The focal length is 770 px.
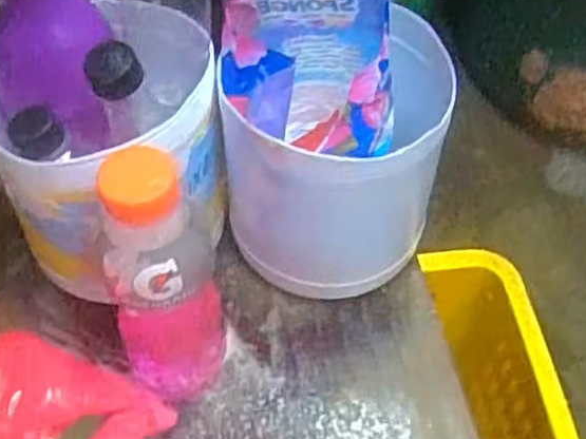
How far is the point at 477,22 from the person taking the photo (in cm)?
131.9

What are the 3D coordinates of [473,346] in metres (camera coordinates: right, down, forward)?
(0.169, 0.119, 0.717)

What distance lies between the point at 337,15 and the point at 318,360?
24.3cm

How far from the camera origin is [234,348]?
0.56m

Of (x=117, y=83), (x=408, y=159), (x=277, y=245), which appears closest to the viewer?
(x=117, y=83)

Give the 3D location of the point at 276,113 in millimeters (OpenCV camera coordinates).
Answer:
(-11, -69, 496)

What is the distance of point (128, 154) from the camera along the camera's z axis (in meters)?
0.39

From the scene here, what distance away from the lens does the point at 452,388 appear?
0.54 metres

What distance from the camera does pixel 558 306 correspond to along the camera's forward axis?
52.20 inches

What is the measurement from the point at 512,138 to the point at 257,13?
1.01 m

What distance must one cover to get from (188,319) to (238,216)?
0.08 metres

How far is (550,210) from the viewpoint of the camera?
1.38m

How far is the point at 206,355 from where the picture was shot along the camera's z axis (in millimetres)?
523

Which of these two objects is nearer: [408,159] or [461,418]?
[408,159]

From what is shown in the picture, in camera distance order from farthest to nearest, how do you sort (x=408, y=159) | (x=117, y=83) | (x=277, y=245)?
(x=277, y=245) > (x=408, y=159) > (x=117, y=83)

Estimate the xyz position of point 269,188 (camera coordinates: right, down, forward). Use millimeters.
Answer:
(-14, -19, 478)

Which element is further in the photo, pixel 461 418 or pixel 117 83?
pixel 461 418

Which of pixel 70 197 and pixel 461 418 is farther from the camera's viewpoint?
pixel 461 418

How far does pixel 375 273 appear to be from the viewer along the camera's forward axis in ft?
1.81

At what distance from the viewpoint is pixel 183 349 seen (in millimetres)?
517

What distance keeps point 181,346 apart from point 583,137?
1.07m

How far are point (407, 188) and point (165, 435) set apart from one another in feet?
0.76

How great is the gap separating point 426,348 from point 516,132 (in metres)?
0.95
